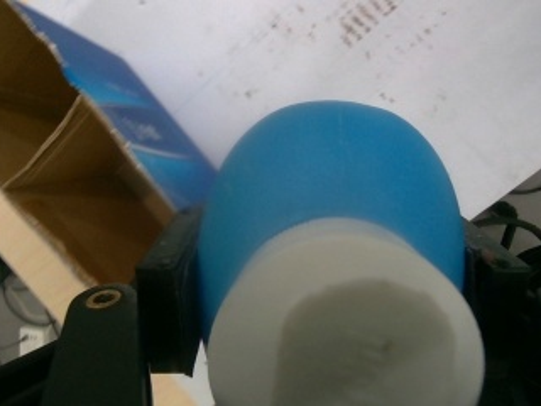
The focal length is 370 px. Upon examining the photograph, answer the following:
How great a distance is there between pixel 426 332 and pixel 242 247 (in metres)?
0.037

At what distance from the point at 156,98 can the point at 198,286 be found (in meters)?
0.374

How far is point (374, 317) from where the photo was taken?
0.053 m

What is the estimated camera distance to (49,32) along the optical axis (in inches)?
11.01

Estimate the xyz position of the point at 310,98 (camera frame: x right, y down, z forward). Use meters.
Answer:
(0.043, -0.112, 0.395)

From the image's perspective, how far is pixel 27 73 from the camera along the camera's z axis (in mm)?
349

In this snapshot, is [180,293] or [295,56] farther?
[295,56]

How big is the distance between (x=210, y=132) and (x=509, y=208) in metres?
0.851

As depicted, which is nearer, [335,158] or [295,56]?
[335,158]

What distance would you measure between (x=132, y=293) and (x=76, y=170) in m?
0.310

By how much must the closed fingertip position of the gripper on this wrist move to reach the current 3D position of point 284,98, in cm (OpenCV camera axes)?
(0.4, -12.1, 28.6)

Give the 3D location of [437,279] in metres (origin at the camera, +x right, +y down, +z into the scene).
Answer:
(0.025, 0.012, 0.054)

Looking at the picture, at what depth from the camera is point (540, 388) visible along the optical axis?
0.202ft

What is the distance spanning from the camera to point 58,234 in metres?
0.288

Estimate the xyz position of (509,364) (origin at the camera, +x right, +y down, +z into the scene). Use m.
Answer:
(0.048, 0.033, 0.072)

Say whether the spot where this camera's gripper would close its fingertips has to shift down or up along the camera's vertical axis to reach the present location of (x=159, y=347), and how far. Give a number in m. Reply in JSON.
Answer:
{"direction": "down", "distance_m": 0.022}

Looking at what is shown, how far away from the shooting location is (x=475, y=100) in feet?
1.224

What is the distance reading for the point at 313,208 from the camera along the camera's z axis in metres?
0.071

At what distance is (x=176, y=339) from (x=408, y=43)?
39.1 centimetres

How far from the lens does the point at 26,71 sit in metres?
0.345

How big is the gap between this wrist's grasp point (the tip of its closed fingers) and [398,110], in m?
0.316

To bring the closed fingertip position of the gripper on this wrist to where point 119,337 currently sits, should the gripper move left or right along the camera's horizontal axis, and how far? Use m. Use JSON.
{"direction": "left", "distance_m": 0.037}

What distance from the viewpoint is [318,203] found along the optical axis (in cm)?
7.1

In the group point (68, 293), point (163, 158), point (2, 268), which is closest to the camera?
point (163, 158)

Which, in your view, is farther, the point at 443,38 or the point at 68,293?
the point at 68,293

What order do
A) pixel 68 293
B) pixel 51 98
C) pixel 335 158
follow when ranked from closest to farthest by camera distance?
pixel 335 158 → pixel 51 98 → pixel 68 293

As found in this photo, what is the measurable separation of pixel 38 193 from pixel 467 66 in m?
0.418
